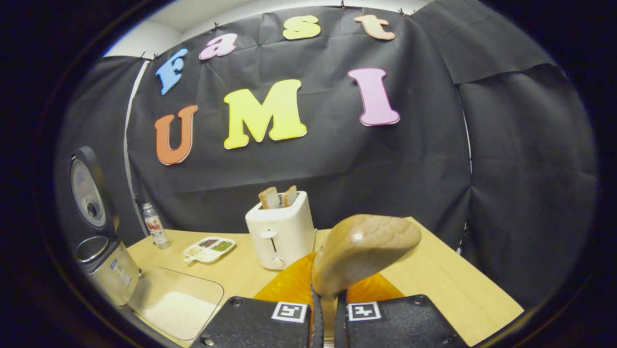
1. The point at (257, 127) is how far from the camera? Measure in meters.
0.714 meters
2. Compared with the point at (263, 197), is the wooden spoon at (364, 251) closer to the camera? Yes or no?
yes
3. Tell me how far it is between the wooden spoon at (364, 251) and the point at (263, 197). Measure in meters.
0.394 meters
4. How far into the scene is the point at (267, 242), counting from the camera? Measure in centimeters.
36.6 centimeters
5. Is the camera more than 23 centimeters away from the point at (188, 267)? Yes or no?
yes
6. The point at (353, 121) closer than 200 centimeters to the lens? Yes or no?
yes
